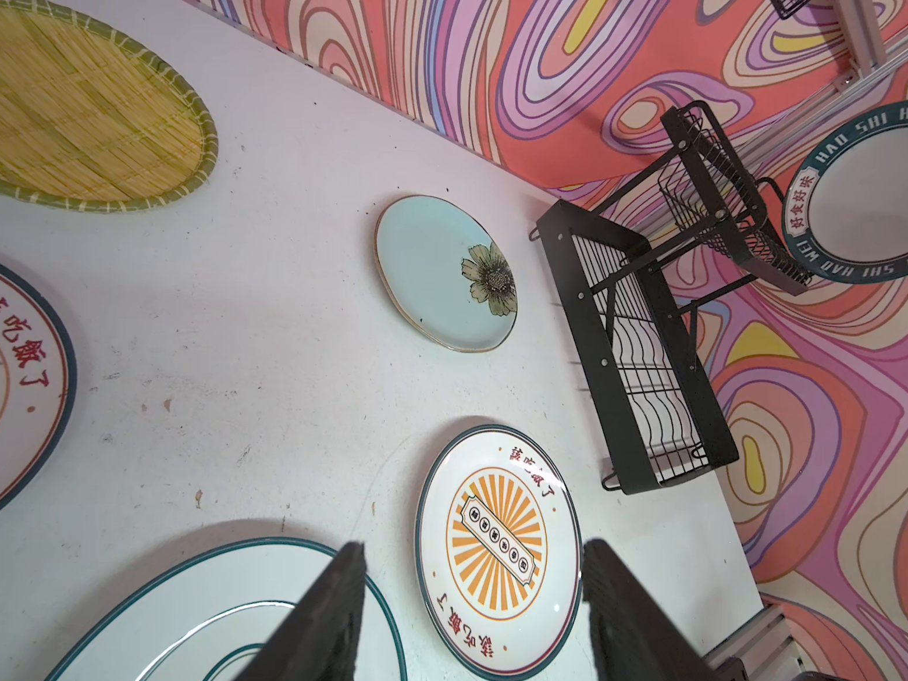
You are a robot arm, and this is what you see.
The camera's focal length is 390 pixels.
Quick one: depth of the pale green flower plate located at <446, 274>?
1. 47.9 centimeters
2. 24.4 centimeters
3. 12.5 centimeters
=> 1
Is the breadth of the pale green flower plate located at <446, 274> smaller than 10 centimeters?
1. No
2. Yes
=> 1
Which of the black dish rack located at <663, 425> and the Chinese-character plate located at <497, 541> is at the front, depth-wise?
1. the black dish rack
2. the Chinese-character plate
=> 2
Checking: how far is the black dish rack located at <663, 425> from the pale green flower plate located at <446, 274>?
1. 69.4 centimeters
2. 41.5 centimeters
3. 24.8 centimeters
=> 2
